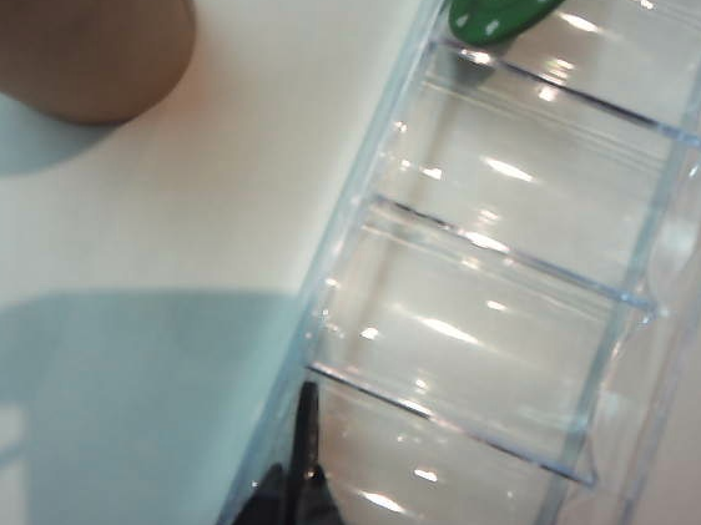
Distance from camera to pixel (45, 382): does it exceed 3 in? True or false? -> true
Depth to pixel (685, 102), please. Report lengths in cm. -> 15.0
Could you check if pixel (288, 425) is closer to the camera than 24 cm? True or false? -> true
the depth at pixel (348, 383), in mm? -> 140
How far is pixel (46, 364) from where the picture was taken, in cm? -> 13.9
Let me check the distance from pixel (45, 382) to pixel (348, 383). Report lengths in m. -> 0.074
